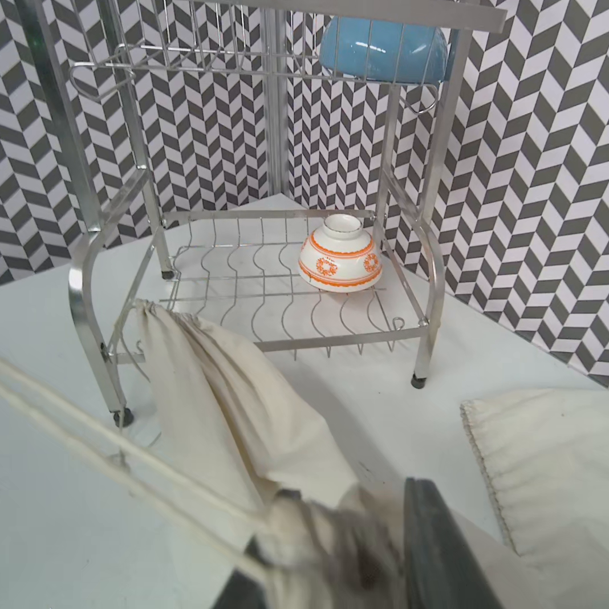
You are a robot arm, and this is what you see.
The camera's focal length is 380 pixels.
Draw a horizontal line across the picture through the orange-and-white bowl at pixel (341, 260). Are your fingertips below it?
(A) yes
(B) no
(A)
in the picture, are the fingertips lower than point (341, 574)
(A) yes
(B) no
(B)
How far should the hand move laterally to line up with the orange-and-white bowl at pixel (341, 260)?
right by 1.9 cm
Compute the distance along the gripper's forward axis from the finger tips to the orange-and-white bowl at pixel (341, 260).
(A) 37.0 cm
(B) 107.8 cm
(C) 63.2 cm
(A)
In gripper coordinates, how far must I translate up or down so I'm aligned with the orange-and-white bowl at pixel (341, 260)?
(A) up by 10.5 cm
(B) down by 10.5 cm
(B)
